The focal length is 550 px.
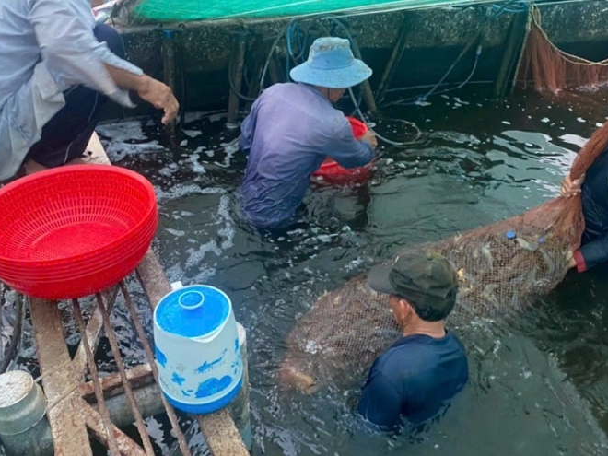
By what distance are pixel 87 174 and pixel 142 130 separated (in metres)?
3.80

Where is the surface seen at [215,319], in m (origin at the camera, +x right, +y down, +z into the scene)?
(-0.39, 0.40, 2.39)

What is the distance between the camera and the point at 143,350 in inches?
161

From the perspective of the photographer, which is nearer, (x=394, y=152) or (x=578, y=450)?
(x=578, y=450)

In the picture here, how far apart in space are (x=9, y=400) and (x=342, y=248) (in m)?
3.41

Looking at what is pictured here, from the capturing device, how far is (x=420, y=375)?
3.03 m

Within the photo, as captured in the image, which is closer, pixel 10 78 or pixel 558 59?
pixel 10 78

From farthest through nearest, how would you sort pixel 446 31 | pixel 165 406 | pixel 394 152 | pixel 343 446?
pixel 446 31 > pixel 394 152 > pixel 343 446 > pixel 165 406

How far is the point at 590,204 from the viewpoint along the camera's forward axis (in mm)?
4544

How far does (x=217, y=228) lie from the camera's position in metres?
5.41

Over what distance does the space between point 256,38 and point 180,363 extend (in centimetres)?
577

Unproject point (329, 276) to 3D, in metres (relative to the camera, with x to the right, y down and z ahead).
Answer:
(0.22, 0.44, 4.92)

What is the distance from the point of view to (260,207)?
5.17m

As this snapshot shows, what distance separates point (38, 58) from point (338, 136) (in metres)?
2.42

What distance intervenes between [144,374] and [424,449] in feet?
6.14

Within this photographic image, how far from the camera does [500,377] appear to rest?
13.3 ft

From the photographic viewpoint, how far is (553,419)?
150 inches

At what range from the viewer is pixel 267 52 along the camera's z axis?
24.4 feet

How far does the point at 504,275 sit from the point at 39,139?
3591mm

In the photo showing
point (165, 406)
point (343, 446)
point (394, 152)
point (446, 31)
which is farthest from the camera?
point (446, 31)

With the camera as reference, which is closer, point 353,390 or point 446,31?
point 353,390

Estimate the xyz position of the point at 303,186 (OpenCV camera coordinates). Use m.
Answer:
(-0.01, -0.39, 5.10)

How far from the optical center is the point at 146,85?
3774 millimetres
